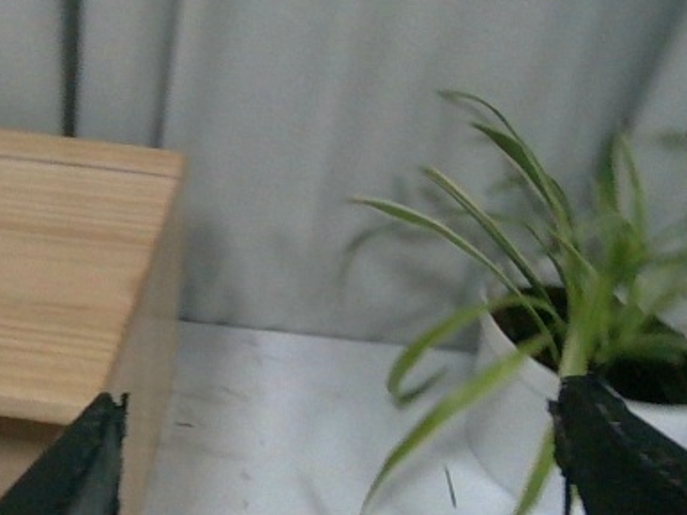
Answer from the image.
fingertips to the white-potted spider plant under 30 centimetres? Reply YES or NO.
NO
